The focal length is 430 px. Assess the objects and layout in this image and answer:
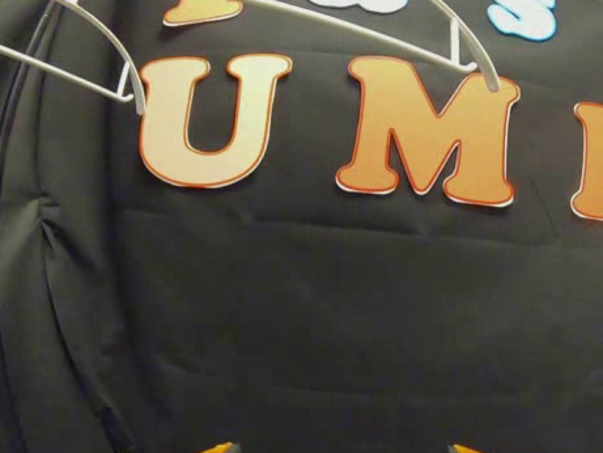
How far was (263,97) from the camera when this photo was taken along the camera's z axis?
75.8cm

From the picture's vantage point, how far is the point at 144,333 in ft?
2.629

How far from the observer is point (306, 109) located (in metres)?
0.753

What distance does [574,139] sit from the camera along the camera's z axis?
0.690 meters

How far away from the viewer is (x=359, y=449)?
75.8 centimetres

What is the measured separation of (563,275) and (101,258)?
3.081 feet

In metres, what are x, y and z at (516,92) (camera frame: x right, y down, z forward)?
(0.408, -0.307, 0.702)

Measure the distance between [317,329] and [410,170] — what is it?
0.375m

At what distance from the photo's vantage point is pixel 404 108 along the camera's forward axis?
0.732 m

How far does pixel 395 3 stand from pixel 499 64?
264mm

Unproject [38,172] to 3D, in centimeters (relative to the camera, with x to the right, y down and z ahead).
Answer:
(-55.2, -13.7, 74.4)

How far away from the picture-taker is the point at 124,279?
81.2cm

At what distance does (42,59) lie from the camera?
28.65 inches

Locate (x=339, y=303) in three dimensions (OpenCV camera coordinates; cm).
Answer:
(6.9, 16.0, 75.4)

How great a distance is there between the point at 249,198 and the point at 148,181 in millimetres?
214

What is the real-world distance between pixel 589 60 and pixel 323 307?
833 mm

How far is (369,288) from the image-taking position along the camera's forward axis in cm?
74.6

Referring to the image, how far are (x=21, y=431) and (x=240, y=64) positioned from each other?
0.937 metres
